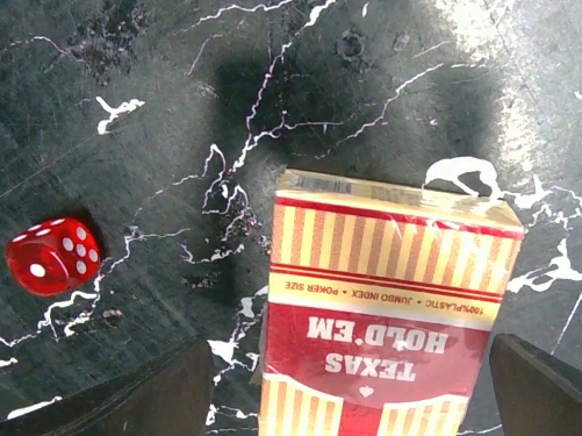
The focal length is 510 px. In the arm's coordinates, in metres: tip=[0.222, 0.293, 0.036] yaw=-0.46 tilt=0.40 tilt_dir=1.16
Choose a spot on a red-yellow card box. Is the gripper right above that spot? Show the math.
Red-yellow card box: pixel (383, 313)
Spot straight below the gripper: (353, 341)
Offset right in the image ≈ 0.008 m
Offset up in the image ≈ 0.011 m
Image right, in the arm's axes = (cos(yaw), sin(yaw)) = (cos(-0.46), sin(-0.46)) = (0.896, -0.444)
Image up, in the arm's axes = (-sin(yaw), cos(yaw)) = (0.444, 0.896)
Move = offset right × image right + offset up × image up = 0.008 × (0.896, -0.444) + 0.011 × (0.444, 0.896) = (0.012, 0.006) m
New position = tip + move = (0.222, 0.293) + (0.012, 0.006) = (0.234, 0.299) m
Distance to move = √(0.012² + 0.006²) = 0.013 m
Lined up (within 0.02 m)? 0.013 < 0.02, so yes
